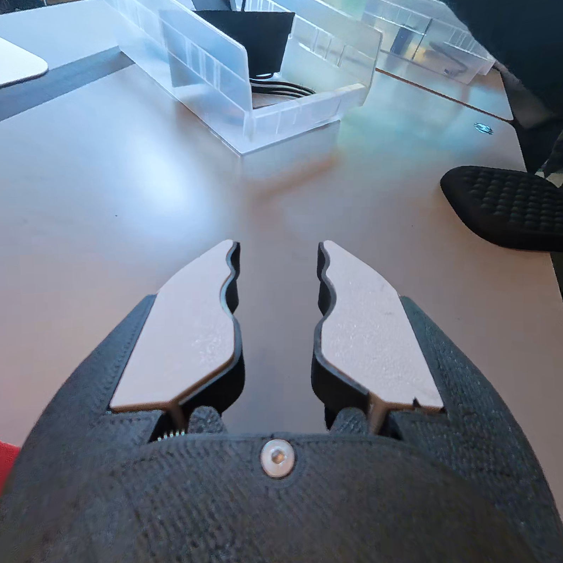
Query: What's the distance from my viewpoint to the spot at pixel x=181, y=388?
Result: ~0.067 m
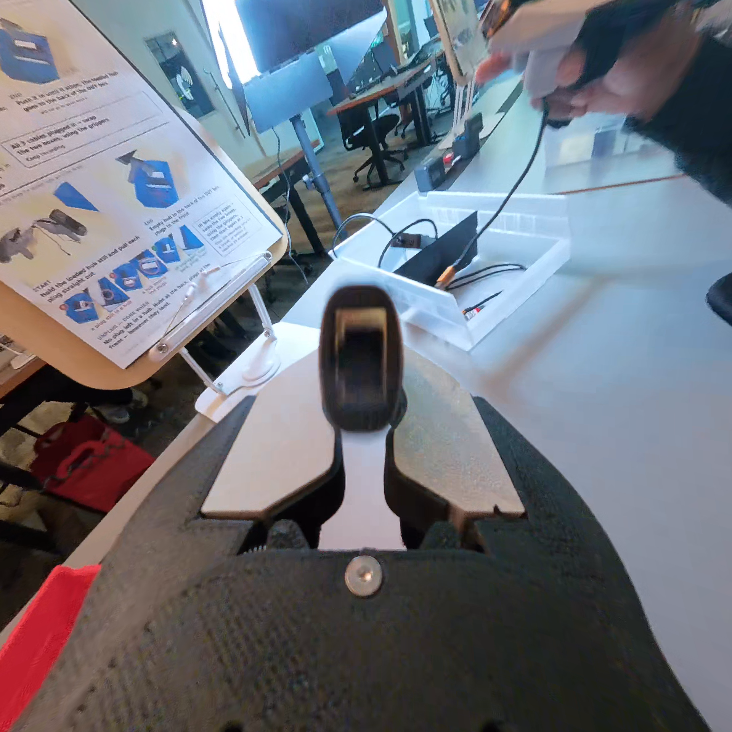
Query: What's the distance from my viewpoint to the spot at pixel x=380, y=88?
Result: ~2.654 m
